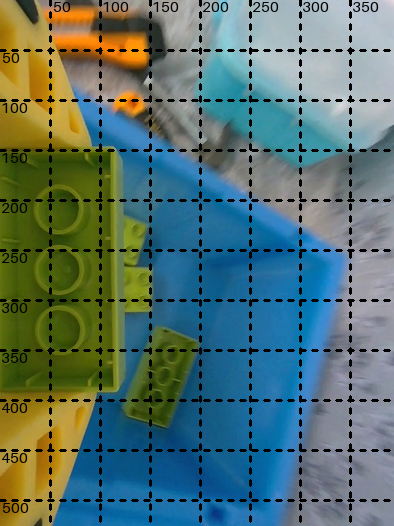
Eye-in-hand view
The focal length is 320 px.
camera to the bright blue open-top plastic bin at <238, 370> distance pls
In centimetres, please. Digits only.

21.2

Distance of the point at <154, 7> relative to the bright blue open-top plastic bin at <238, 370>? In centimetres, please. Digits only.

30.9

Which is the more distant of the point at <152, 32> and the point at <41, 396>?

point at <152, 32>

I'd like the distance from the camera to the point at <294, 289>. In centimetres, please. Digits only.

19.8

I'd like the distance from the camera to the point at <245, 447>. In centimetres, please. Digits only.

17.7

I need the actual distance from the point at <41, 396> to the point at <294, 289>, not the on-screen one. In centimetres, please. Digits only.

15.7

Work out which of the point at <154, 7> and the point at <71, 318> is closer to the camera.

point at <71, 318>

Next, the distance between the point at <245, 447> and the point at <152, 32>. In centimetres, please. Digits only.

29.2

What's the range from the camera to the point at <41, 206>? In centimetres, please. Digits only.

7.8

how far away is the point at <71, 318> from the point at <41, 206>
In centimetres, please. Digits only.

2.8

